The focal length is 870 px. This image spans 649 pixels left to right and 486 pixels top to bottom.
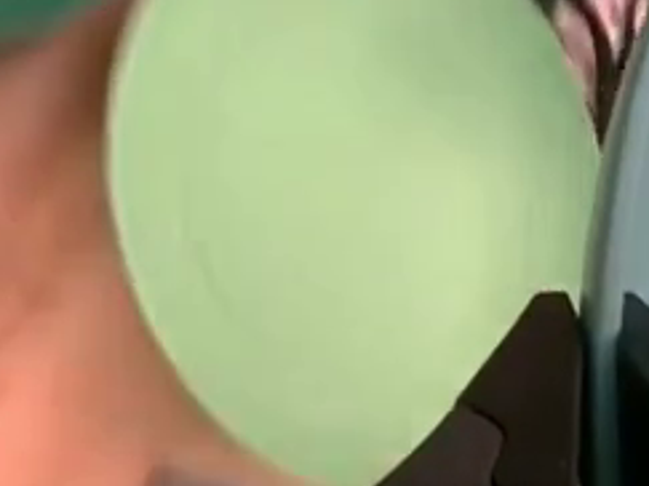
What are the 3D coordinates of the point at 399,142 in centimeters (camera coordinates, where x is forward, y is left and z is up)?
(34.7, -3.1, 4.0)

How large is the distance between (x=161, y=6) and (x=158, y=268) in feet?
0.274

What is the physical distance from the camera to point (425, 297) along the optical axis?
0.347 metres

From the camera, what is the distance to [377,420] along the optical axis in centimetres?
32.4

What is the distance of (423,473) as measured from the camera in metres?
0.062

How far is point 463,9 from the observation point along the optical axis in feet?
1.138

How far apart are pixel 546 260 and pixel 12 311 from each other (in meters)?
0.202

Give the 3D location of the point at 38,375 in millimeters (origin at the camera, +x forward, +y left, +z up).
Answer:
(293, 85, -40)

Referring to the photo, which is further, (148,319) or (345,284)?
(345,284)

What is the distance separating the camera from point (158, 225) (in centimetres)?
29.1

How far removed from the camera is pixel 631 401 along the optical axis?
3.05 inches

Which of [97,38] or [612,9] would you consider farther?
[612,9]

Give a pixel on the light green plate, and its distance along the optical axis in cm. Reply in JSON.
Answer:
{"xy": [340, 166], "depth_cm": 33.4}

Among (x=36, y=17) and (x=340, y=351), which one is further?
(x=340, y=351)

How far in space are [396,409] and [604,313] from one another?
0.805 ft

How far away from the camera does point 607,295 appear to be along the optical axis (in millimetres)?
92

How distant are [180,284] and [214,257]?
0.053 feet

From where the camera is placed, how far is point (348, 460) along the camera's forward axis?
0.311 meters
